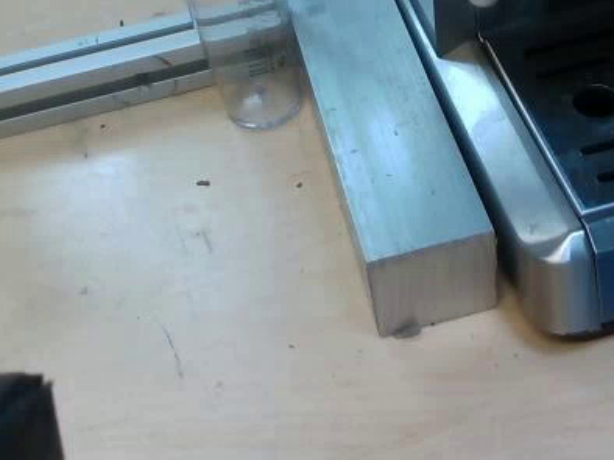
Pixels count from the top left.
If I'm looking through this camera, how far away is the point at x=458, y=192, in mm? 368 mm
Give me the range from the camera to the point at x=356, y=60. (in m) 0.43 m
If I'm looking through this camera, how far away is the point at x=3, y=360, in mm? 418 mm
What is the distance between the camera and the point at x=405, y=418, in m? 0.37 m
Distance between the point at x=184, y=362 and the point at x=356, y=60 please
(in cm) 15 cm
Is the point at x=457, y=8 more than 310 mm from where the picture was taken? yes
